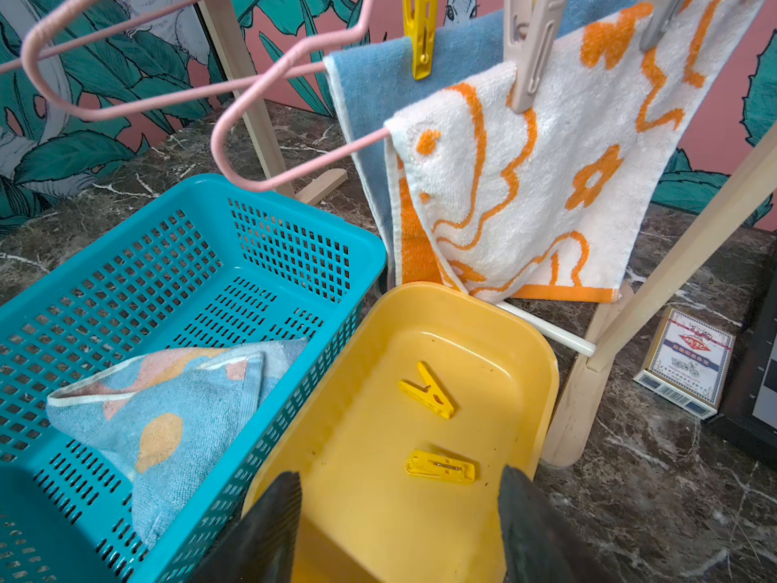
which is farther from the gripper fingertips, the spotted towel at (185, 403) or the teal basket at (286, 209)?
Answer:
teal basket
Select the object closer to the gripper's fingertips: the yellow tray at (372, 428) or the card box at (685, 364).
Answer:
yellow tray
